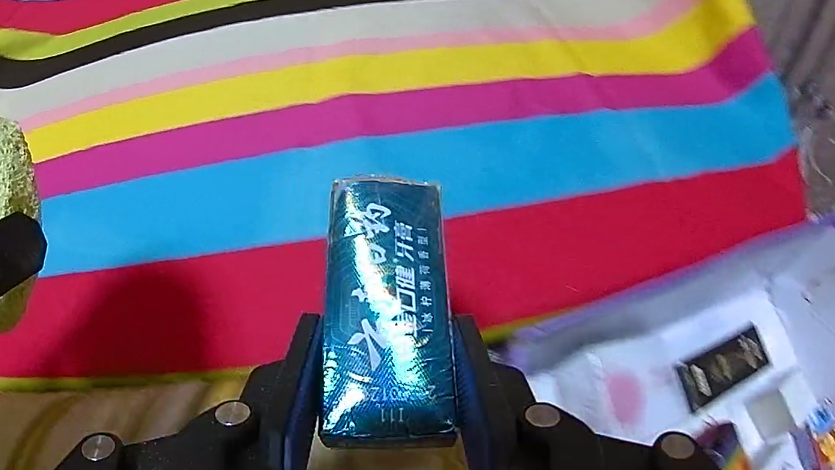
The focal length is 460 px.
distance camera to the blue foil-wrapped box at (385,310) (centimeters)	11
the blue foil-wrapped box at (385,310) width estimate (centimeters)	3
